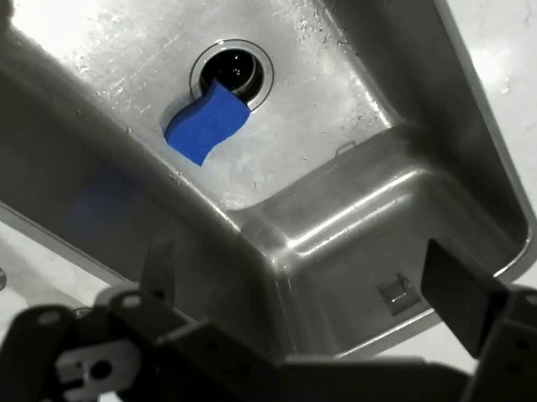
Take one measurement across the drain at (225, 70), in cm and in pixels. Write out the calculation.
Real span ≈ 11.3 cm
Edges: (195, 64), (272, 79)
Span in pixels = √((272 - 195)² + (79 - 64)²) = 78 px
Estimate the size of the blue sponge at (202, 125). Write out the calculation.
Real span ≈ 11.2 cm
Edges: (177, 150), (234, 96)
Span in pixels = √((234 - 177)² + (150 - 96)²) = 79 px
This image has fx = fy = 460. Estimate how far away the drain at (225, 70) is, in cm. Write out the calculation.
Distance from the camera = focal length × real span / span in pixels = 460 × 11.3 / 78 = 66.6 cm
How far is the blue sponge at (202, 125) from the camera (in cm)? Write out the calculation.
Distance from the camera = focal length × real span / span in pixels = 460 × 11.2 / 79 = 65.2 cm
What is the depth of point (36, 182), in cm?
50.0
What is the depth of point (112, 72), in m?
0.610
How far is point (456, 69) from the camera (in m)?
0.431
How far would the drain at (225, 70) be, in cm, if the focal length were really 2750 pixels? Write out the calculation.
Distance from the camera = focal length × real span / span in pixels = 2750 × 11.3 / 78 = 398.4 cm
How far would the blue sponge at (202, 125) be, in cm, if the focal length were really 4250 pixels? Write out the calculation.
Distance from the camera = focal length × real span / span in pixels = 4250 × 11.2 / 79 = 602.5 cm
